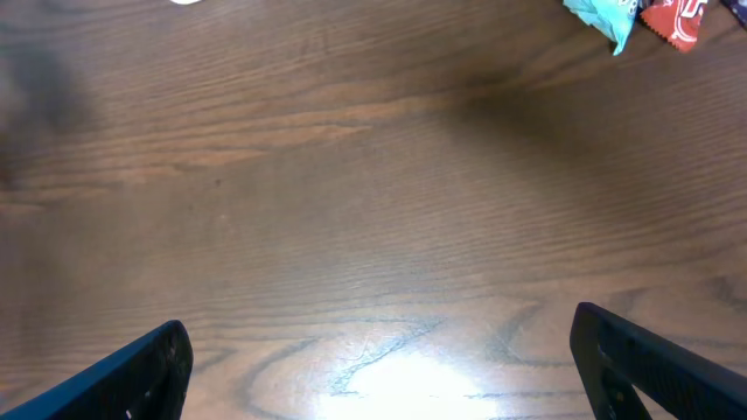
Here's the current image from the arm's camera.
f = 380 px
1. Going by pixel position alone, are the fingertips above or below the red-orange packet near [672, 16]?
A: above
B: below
B
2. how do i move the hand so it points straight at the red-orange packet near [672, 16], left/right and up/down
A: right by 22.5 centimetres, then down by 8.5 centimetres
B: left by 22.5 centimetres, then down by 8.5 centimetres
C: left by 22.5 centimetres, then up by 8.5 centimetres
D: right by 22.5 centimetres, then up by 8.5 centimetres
D
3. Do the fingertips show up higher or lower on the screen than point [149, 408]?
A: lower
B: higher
B
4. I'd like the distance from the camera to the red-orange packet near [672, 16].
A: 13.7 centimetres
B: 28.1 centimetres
B
